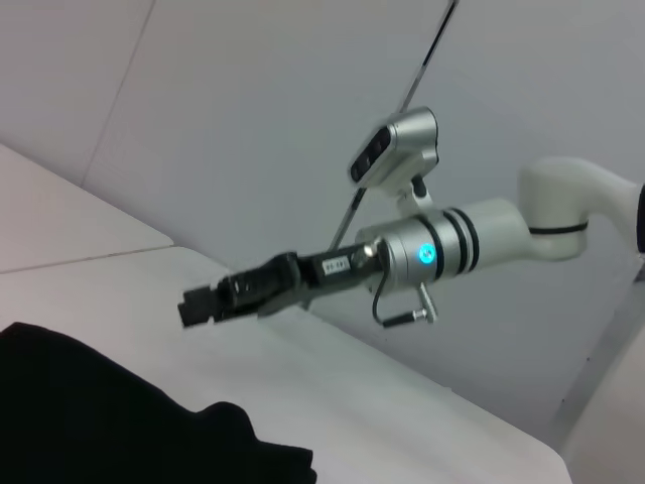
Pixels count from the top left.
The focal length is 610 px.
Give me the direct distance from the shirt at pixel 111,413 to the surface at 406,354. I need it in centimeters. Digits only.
51.9
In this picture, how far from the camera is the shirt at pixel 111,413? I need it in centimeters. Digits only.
40.8
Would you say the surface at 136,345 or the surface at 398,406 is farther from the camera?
surface at 398,406
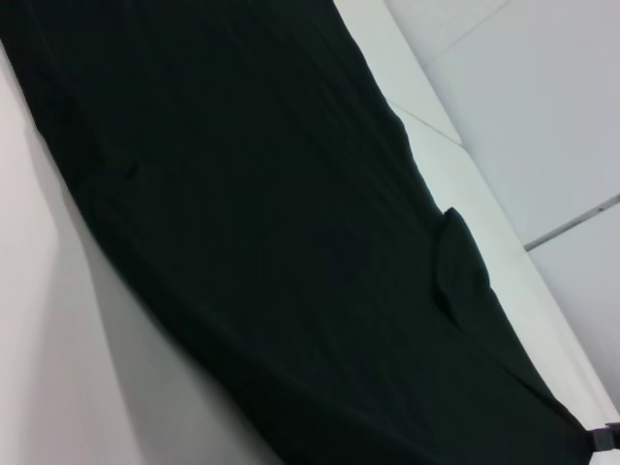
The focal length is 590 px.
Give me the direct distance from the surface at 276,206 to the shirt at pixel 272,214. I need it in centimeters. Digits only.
1.1
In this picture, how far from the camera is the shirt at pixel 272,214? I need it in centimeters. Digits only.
37.6
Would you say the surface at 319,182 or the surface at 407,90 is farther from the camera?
surface at 407,90
